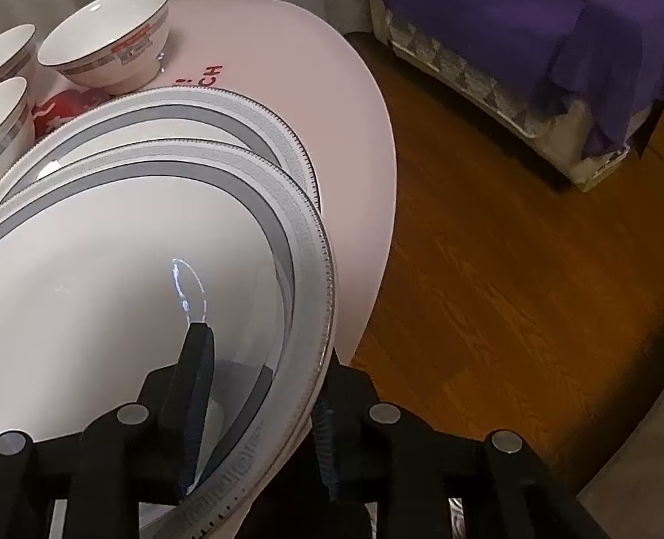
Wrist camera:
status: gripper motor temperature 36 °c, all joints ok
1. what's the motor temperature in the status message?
the gripper motor is at 36 °c.
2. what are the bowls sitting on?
the pink table
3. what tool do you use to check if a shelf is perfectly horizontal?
a spirit level
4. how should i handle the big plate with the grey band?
hold it gently but firmly by the rim and keep it level, since it could chip or break if it's dropped.
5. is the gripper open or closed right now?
it's open, with a finger on each side of the plate's rim.
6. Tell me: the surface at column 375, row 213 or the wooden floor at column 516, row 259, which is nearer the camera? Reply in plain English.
It's the surface at column 375, row 213.
